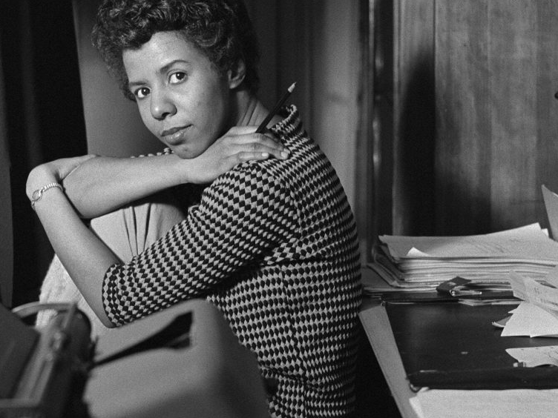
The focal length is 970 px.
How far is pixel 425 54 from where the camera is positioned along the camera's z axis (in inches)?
107

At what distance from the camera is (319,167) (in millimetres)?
1634

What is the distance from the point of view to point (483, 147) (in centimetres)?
252

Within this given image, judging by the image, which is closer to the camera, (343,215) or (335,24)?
(343,215)

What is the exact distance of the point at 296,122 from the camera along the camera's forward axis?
173 centimetres

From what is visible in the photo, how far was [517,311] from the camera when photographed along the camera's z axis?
67.9 inches

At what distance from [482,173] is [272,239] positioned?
110cm

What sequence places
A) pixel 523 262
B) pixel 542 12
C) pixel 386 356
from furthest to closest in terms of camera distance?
pixel 542 12 > pixel 523 262 > pixel 386 356

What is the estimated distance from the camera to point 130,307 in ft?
5.40

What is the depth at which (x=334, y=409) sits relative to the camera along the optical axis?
1.66 metres

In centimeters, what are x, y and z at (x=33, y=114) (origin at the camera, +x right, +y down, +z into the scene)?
(-59, -23, 232)

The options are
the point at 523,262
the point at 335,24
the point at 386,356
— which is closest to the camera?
the point at 386,356

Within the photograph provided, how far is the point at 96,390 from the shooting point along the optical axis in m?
0.93

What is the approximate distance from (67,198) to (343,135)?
2371mm

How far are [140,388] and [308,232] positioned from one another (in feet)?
2.46

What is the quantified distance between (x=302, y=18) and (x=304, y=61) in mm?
174

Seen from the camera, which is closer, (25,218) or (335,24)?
(25,218)

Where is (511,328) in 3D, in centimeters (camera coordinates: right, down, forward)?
(40, 21, 166)

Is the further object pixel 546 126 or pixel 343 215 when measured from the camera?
pixel 546 126

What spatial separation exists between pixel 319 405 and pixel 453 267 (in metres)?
0.61

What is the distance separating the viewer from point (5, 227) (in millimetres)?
2084

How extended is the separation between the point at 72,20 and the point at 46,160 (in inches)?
15.5

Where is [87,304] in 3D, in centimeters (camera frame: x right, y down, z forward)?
(-35, 18, 177)
